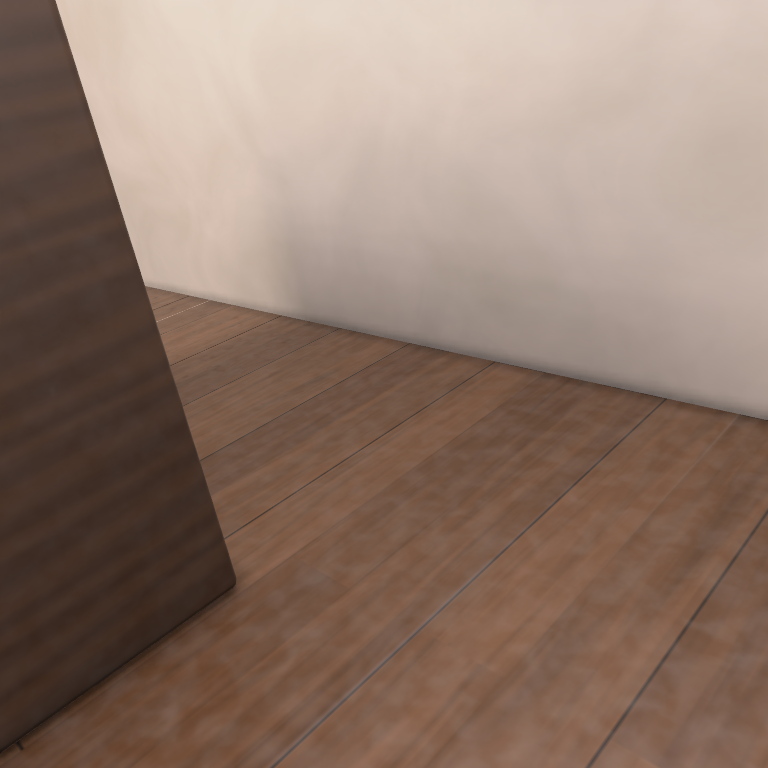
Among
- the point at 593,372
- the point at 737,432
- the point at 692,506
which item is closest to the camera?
the point at 692,506

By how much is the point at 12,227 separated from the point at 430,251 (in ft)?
3.548

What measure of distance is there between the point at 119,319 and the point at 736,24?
100.1 cm

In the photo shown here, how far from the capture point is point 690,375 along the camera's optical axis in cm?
137.3

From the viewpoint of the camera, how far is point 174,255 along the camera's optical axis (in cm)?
261.7

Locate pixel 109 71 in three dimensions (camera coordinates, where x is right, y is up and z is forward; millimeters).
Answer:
(-927, 1056, 2402)

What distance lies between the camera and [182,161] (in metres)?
2.317

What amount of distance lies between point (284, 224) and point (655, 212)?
112.0 centimetres

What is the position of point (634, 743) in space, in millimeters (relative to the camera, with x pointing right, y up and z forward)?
(273, -392, 775)

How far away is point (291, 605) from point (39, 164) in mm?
678

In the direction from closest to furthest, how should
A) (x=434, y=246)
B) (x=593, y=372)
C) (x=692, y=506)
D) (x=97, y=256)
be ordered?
(x=97, y=256) → (x=692, y=506) → (x=593, y=372) → (x=434, y=246)

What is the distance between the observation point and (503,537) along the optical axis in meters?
1.122

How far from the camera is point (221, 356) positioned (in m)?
2.036

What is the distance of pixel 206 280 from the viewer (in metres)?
2.528

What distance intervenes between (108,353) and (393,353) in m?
1.042

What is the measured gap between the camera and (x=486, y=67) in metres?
1.406

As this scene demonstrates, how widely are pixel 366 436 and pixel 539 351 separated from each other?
0.447 meters

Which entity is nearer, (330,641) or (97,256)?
(97,256)

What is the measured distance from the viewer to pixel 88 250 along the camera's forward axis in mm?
841

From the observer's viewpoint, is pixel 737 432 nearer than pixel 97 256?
No

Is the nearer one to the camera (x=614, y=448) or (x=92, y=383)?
(x=92, y=383)

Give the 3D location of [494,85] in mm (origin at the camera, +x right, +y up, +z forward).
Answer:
(219, 592, 1410)

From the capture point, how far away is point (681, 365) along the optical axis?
1.378 metres
